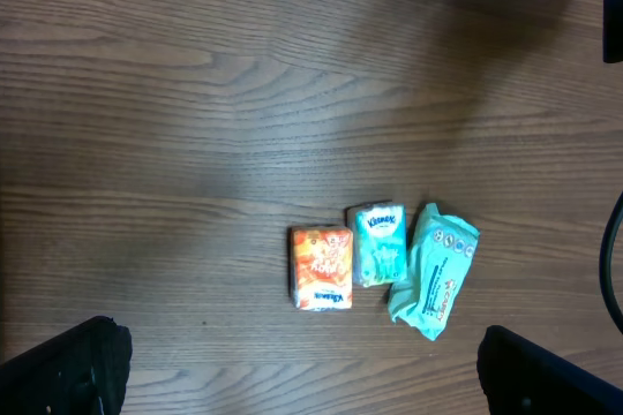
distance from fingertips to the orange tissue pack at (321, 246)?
Approx. 23.3 cm
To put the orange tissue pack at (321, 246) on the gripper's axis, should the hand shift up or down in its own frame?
Down
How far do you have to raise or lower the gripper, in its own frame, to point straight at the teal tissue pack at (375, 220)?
Down 8.8 cm
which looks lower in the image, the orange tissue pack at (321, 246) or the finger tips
The finger tips
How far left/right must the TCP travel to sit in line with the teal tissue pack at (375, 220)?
Right 6.6 cm
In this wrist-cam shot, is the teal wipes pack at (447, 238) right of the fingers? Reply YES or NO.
YES
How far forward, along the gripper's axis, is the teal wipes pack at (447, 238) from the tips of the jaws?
Approx. 24.8 cm
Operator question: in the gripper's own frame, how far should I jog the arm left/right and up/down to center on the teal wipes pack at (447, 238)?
Right 14.3 cm, down 11.6 cm
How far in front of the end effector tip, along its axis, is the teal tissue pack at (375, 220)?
Approx. 23.0 cm
